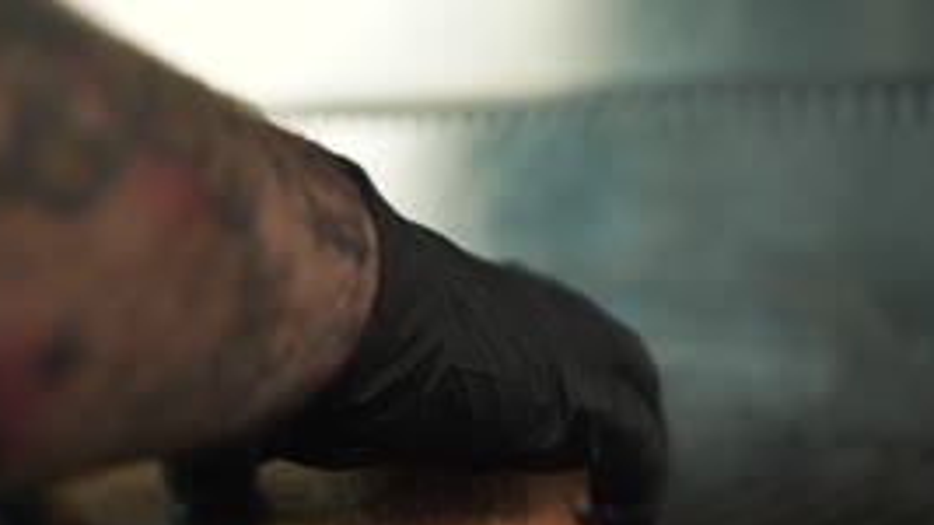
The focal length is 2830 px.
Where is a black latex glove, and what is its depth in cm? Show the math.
Pixel: (460, 393)
Edges: (169, 460), (655, 372)
Span in pixels = sqrt((655 - 169)^2 + (460 - 372)^2) = 494 px
Physical span ≈ 13.0 cm
Distance = focal length * physical span / span in pixels = 2830 * 13.0 / 494 = 74.5 cm
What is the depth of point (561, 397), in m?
0.76
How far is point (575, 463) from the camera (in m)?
0.79
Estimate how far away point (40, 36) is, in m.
0.55
